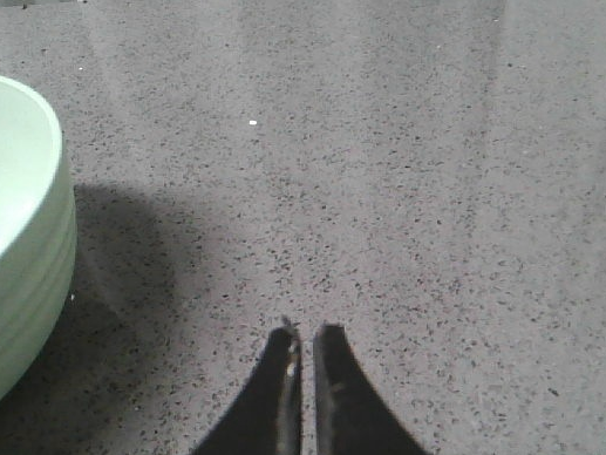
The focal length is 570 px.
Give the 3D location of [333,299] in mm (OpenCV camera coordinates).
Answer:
(14, 34, 273)

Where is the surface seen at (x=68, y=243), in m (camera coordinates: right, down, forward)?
(-0.090, 0.006, 0.222)

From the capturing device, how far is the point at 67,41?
0.512 meters

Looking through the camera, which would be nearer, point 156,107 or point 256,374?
point 256,374

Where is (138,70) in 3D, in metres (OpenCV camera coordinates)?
(-0.132, -0.126, 0.460)

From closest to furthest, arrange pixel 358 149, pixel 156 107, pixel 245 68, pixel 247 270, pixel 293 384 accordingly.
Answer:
pixel 293 384 < pixel 247 270 < pixel 358 149 < pixel 156 107 < pixel 245 68

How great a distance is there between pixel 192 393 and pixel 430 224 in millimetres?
148

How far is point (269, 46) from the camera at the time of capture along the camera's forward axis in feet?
1.556

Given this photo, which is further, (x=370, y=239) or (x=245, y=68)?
(x=245, y=68)

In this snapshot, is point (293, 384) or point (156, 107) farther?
point (156, 107)

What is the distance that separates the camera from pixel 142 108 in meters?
0.417

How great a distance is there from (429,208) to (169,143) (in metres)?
0.178

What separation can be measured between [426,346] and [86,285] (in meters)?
0.170

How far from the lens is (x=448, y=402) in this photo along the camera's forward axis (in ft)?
0.755

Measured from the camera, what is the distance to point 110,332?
270mm

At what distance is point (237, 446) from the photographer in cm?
7.4

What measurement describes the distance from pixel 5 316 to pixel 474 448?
0.170 metres

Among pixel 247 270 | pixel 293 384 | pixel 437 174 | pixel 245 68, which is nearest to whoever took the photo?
pixel 293 384

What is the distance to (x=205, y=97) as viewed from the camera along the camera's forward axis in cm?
42.0

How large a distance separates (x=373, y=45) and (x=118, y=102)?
0.203 metres

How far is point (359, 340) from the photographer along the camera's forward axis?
10.05 inches

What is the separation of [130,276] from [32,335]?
0.091m

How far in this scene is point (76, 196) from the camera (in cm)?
34.8
